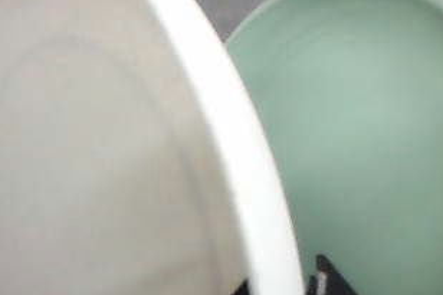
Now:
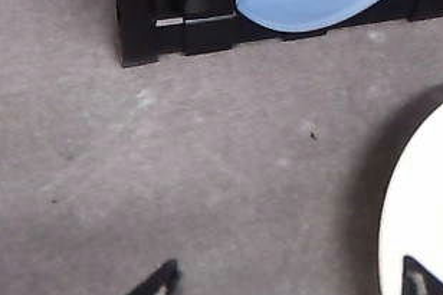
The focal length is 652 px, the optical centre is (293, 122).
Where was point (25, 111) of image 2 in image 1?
out of view
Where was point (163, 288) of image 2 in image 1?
on the gripper
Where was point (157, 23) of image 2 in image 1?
out of view
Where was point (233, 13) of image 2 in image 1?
out of view
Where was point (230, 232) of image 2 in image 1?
out of view
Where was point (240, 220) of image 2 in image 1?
out of view
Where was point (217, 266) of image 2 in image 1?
out of view
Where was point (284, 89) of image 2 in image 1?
out of view
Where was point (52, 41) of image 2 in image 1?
out of view
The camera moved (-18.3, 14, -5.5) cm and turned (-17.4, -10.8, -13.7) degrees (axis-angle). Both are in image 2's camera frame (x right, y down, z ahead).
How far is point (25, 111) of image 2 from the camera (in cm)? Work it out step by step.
Same point in image 1: out of view, so can't triangulate
Estimated depth ≈ 28.8 cm
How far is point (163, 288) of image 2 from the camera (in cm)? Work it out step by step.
Same point in image 1: it moves with the camera, so can't triangulate
Estimated depth ≈ 11.0 cm
